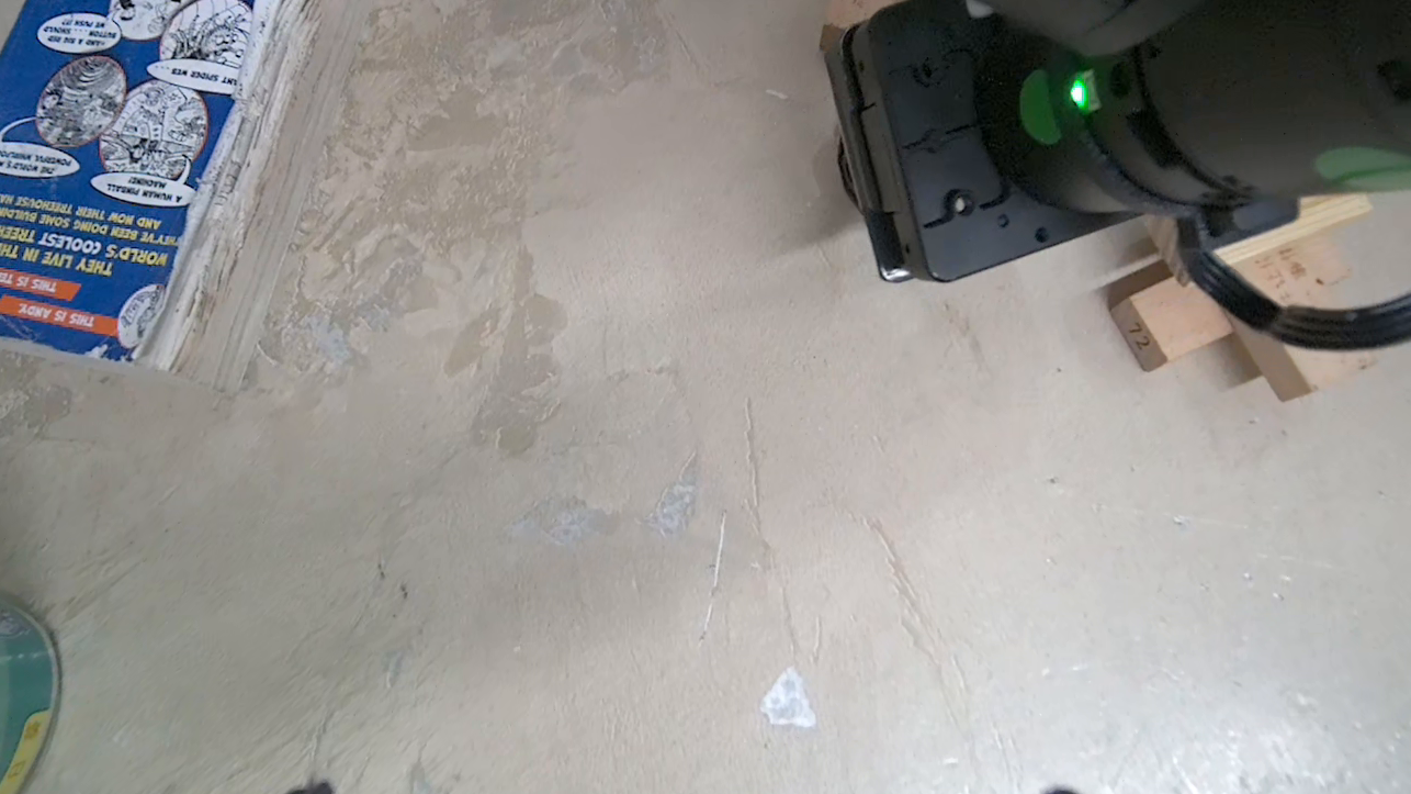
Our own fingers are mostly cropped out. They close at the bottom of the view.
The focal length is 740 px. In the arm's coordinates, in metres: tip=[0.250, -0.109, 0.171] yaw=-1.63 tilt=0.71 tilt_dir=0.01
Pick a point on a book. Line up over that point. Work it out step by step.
Book: at (101, 234)
Spot straight below the gripper: (706, 617)
Gap right in the image ≈ -0.218 m
Gap up in the image ≈ 0.126 m
Image right, in the arm's axes = (cos(yaw), sin(yaw)) = (cos(-1.63), sin(-1.63)) = (-0.059, -0.998)
Image up, in the arm's axes = (-sin(yaw), cos(yaw)) = (0.998, -0.059)
Move = gap right × image right + gap up × image up = -0.218 × (-0.059, -0.998) + 0.126 × (0.998, -0.059) = (0.139, 0.210) m
New position = tip + move = (0.250, -0.109) + (0.139, 0.210) = (0.389, 0.101) m
Length of the move = √(0.139² + 0.210²) = 0.252 m
Lined up before moving (within 0.02 m)? 0.252 ≥ 0.02, so no
